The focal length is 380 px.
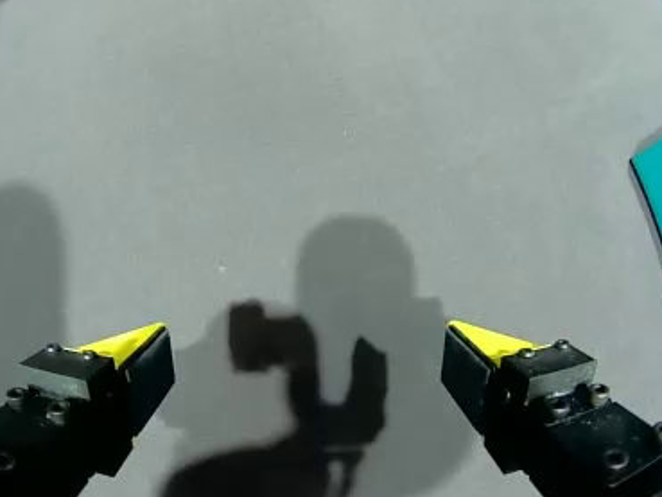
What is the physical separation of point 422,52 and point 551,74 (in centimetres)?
12.8

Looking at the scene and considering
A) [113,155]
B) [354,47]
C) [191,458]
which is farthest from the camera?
[354,47]

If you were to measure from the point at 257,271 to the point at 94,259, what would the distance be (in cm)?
11.3

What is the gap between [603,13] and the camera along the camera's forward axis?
0.303m

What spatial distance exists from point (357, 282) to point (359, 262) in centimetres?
1.2

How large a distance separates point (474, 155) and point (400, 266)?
0.098 metres

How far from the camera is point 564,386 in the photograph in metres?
0.071

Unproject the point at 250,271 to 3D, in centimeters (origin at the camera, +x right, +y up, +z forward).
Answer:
(-4.9, -1.5, 22.9)

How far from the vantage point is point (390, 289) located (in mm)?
234

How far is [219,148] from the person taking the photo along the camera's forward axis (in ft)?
0.788

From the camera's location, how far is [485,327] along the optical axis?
0.235m

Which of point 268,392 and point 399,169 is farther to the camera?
point 399,169

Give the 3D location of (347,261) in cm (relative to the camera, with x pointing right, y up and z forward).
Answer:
(1.0, -0.8, 23.5)

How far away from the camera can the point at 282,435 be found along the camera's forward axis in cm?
21.4

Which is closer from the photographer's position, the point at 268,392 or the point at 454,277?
the point at 268,392

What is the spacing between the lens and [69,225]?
0.728ft

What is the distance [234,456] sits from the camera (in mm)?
209

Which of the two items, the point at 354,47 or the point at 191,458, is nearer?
the point at 191,458

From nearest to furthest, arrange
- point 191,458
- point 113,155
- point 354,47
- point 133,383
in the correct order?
point 133,383, point 191,458, point 113,155, point 354,47

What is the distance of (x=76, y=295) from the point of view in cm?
21.5

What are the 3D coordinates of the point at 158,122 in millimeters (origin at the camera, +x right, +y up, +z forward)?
(-122, 87, 239)

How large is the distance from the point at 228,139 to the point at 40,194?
0.155 metres

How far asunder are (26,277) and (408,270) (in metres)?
0.270
